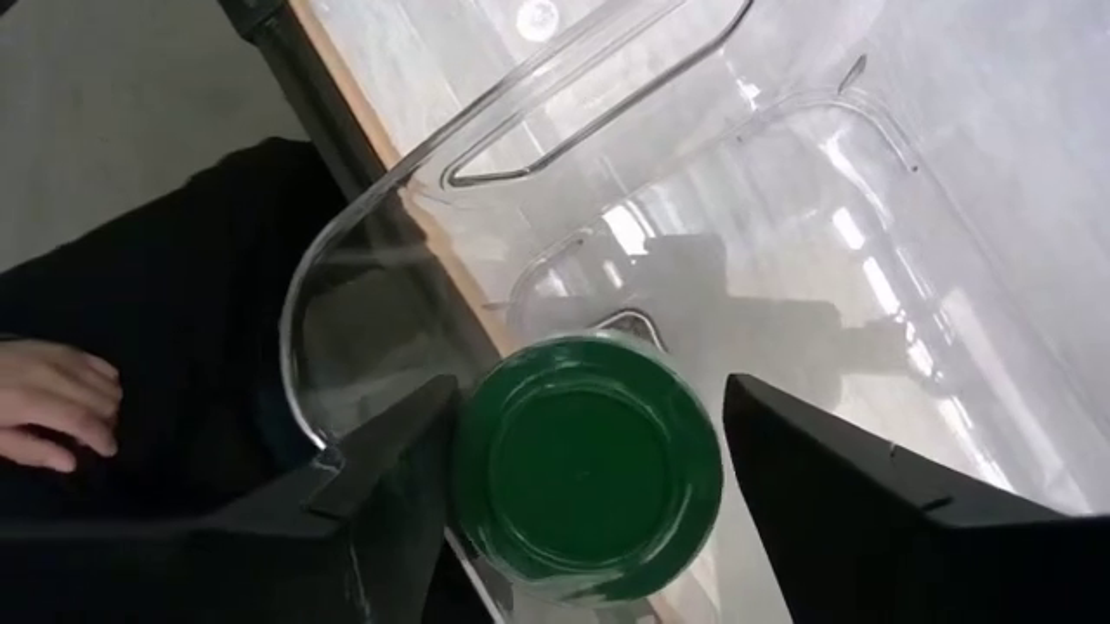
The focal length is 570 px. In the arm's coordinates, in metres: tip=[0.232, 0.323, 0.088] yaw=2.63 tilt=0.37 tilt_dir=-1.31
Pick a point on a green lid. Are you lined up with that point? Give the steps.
Green lid: pixel (521, 399)
Where the gripper would land: (605, 406)
Gap right in the picture ≈ -0.009 m
Gap up in the picture ≈ 0.006 m
Picture right, in the arm's axes = (cos(yaw), sin(yaw)) = (cos(2.63), sin(2.63)) = (-0.872, 0.490)
Picture up, in the arm's axes = (-sin(yaw), cos(yaw)) = (-0.490, -0.872)
Move = gap right × picture right + gap up × picture up = -0.009 × (-0.872, 0.490) + 0.006 × (-0.490, -0.872) = (0.005, -0.010) m
Goal = tip + move = (0.232, 0.323) + (0.005, -0.010) = (0.237, 0.313) m
Distance to move = √(0.005² + (-0.010)²) = 0.011 m
Lined up (within 0.02 m)? 0.011 < 0.02, so yes
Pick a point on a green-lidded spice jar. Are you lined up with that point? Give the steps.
Green-lidded spice jar: pixel (590, 468)
Where the gripper would land: (605, 406)
Gap right in the picture ≈ 0.001 m
Gap up in the picture ≈ -0.004 m
Picture right, in the arm's axes = (cos(yaw), sin(yaw)) = (cos(2.63), sin(2.63)) = (-0.872, 0.490)
Picture up, in the arm's axes = (-sin(yaw), cos(yaw)) = (-0.490, -0.872)
Move = gap right × picture right + gap up × picture up = 0.001 × (-0.872, 0.490) + (-0.004) × (-0.490, -0.872) = (0.001, 0.004) m
Goal = tip + move = (0.232, 0.323) + (0.001, 0.004) = (0.233, 0.327) m
Distance to move = √(0.001² + 0.004²) = 0.004 m
Lined up (within 0.02 m)? 0.004 < 0.02, so yes
